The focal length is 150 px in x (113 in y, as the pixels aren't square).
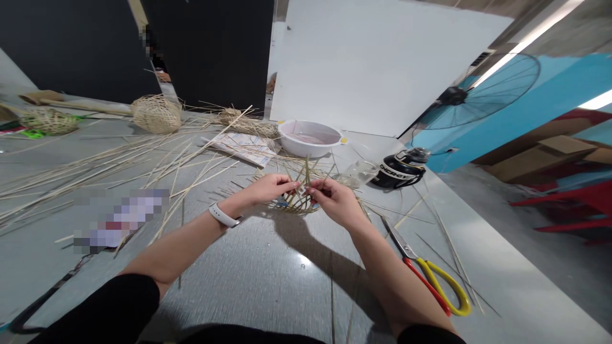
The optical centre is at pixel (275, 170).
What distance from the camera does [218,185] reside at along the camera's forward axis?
454 millimetres

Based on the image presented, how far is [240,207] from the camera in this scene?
0.247 metres

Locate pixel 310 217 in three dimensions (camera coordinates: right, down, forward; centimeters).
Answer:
(9.4, 16.8, 40.7)

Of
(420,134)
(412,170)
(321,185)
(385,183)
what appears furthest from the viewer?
(420,134)

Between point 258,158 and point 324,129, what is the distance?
1.180ft

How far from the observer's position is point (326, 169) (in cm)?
58.8

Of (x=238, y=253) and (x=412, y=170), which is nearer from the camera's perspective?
(x=238, y=253)

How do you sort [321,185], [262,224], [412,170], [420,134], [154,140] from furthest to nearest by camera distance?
[420,134] > [154,140] > [412,170] > [262,224] > [321,185]

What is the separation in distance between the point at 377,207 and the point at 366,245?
0.291m

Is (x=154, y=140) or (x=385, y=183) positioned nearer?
(x=385, y=183)

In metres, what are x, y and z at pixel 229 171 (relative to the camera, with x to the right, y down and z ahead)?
(-0.157, 0.006, 0.508)

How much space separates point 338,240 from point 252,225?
0.217m

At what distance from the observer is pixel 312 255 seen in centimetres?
33.0

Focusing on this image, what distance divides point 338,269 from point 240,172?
41.6cm

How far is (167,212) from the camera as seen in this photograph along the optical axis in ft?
1.215

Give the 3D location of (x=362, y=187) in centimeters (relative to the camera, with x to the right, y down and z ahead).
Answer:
(31.0, 8.0, 53.1)

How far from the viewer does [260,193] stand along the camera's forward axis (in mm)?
253

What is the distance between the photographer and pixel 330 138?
0.712 meters

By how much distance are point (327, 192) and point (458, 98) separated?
7.104ft

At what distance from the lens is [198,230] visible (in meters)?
0.230

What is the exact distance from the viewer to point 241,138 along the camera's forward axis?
68.4 centimetres

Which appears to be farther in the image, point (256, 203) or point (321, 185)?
point (321, 185)

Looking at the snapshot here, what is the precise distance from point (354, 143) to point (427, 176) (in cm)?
38.3
